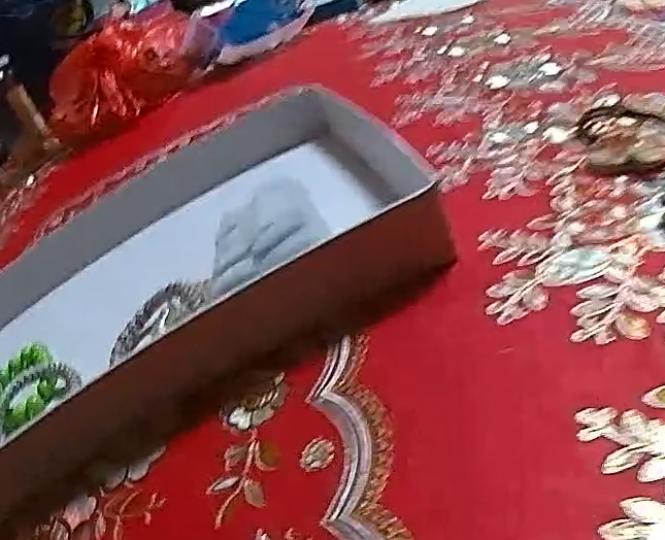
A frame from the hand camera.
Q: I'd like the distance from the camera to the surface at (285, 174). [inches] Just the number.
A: 15.0
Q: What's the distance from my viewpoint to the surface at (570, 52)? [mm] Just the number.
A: 414
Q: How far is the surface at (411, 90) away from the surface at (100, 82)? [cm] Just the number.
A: 48.0
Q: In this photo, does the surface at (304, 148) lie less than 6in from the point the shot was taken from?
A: no
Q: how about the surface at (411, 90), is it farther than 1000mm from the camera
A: no
